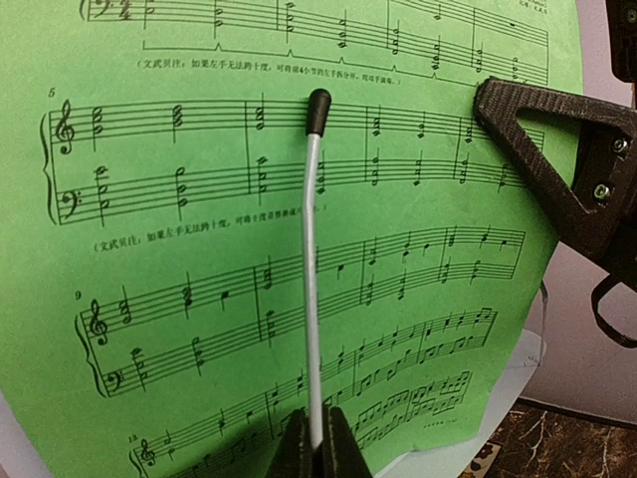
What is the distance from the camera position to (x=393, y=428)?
162 millimetres

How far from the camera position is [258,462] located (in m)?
0.12

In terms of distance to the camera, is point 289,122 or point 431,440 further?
point 431,440

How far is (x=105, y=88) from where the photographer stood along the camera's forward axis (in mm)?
61

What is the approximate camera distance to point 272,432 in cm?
11.7

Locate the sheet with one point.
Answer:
(200, 250)

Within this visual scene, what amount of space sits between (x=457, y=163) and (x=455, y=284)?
5.2 cm

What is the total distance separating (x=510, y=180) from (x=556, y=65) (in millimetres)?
56

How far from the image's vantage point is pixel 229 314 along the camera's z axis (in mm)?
94

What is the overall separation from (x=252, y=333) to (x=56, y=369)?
59 millimetres

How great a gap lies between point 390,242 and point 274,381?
0.06 m

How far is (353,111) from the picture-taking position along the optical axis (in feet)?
0.32

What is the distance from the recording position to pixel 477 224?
4.94 inches

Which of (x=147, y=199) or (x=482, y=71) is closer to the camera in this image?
(x=147, y=199)

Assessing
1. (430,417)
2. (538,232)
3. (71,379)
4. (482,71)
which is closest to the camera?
(71,379)

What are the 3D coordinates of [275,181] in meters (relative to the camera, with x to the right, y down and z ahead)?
(-0.009, -0.016, 0.090)

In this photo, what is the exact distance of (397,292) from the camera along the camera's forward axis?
4.99 inches

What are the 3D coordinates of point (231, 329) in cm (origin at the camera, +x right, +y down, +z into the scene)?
(-2.3, 2.6, 9.5)
